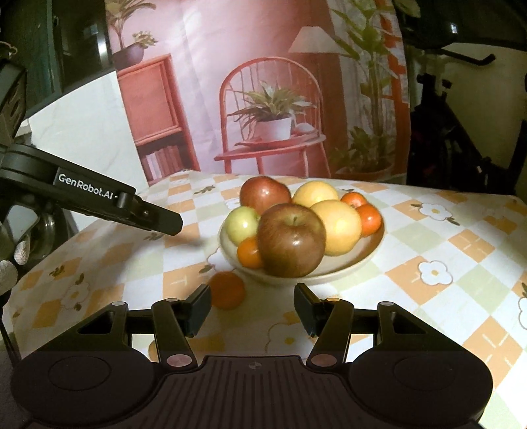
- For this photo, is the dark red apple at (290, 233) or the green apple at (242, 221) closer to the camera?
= dark red apple
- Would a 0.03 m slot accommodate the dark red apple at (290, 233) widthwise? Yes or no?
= no
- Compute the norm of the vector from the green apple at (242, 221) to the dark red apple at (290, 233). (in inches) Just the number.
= 3.7
